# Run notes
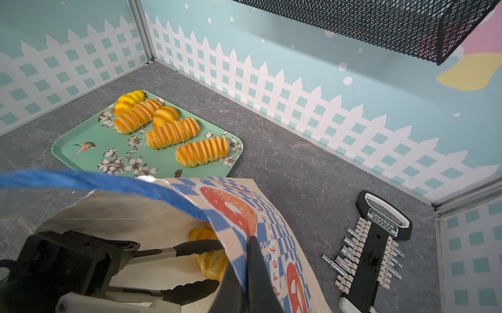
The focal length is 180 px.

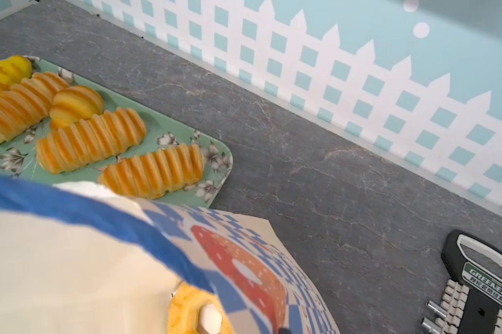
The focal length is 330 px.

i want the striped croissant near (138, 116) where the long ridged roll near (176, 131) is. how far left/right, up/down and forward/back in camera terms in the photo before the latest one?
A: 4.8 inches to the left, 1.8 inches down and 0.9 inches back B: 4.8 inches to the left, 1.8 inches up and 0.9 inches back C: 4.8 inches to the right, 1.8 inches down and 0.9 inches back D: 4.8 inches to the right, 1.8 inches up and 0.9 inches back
C
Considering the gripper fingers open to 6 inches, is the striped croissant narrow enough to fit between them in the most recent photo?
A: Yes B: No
A
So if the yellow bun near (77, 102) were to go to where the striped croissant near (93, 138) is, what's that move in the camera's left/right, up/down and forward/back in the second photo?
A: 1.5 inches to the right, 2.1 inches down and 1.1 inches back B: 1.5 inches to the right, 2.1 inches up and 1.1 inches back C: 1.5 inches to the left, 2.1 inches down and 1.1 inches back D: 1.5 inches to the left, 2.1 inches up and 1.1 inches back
A
